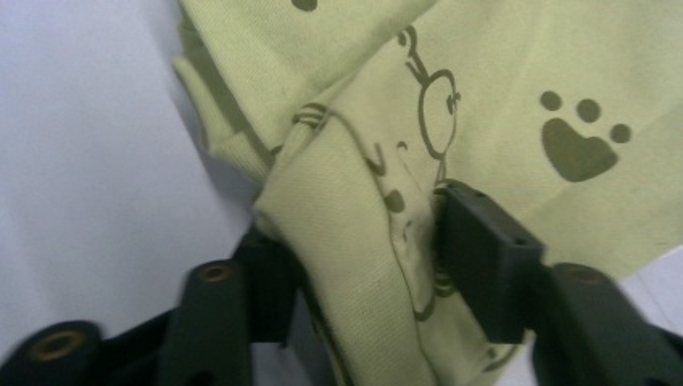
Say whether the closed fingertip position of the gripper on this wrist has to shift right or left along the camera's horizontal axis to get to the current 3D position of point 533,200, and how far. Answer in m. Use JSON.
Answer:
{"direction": "right", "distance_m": 0.047}

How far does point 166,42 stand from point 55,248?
75 millimetres

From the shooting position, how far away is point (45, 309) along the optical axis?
9.9 cm

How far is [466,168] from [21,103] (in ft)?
0.458

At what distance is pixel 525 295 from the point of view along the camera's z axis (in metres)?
0.067

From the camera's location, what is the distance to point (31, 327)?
97 mm

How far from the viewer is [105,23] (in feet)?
0.396

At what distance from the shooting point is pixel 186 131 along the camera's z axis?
4.51 inches

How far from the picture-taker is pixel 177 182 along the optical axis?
0.110 meters

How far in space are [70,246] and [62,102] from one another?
0.157ft

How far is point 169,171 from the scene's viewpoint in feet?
0.364

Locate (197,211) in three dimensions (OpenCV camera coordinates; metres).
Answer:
(-0.045, 0.006, 0.109)

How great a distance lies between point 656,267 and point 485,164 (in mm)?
72

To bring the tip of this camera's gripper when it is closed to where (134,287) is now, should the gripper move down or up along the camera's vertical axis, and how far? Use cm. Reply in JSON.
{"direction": "down", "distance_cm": 2.1}

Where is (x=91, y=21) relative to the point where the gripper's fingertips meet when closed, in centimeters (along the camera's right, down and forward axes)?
(-9.5, -6.6, 0.8)

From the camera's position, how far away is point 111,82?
0.380 ft

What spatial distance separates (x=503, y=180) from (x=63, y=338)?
10.4 cm

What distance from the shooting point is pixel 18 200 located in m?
0.105

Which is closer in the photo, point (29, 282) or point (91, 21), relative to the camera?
point (29, 282)

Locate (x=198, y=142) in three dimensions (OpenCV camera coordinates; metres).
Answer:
(-0.046, -0.016, 0.114)

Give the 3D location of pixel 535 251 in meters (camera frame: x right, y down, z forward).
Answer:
(0.037, 0.011, 0.066)

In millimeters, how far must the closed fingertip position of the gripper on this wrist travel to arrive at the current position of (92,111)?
95

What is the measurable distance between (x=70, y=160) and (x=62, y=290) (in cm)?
4.0
